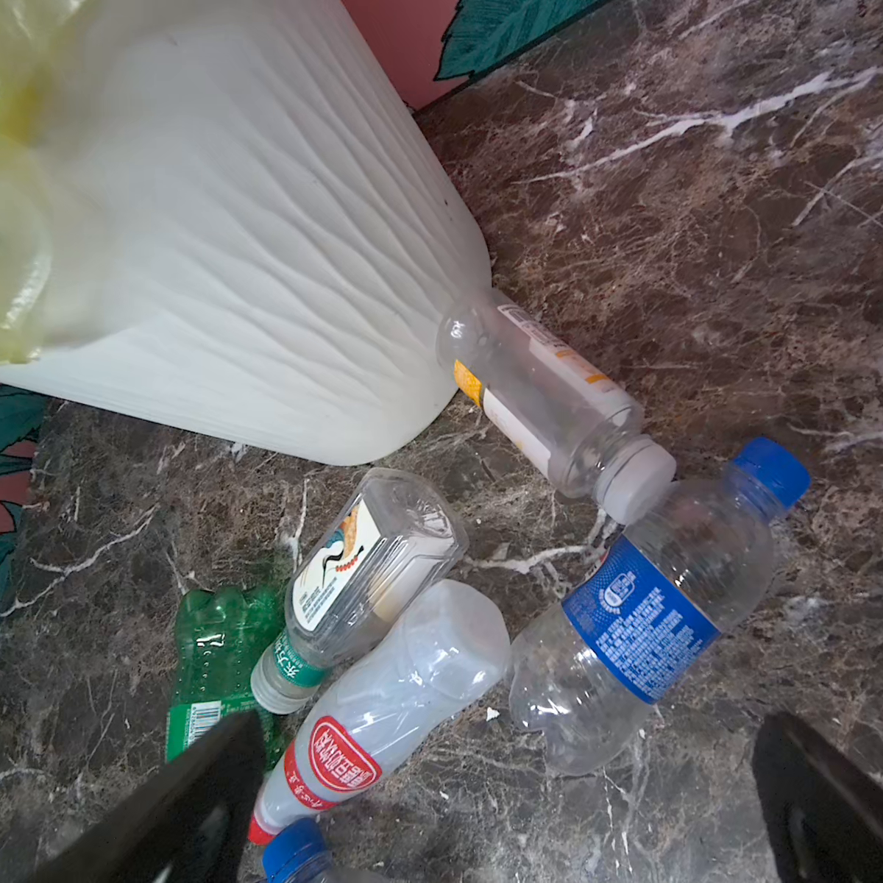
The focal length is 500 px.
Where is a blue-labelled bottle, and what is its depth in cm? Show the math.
Position in the image: (602, 654)
Opposite edges: (532, 730), (799, 463)
Span in the image = sqrt((799 - 532)^2 + (730 - 463)^2) = 378 px
Actual span: about 15.3 cm
Depth = focal length * actual span / span in the image = 500 * 15.3 / 378 = 20.2 cm
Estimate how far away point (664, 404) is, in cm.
27.5
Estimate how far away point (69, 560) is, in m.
0.522
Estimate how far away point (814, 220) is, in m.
0.261
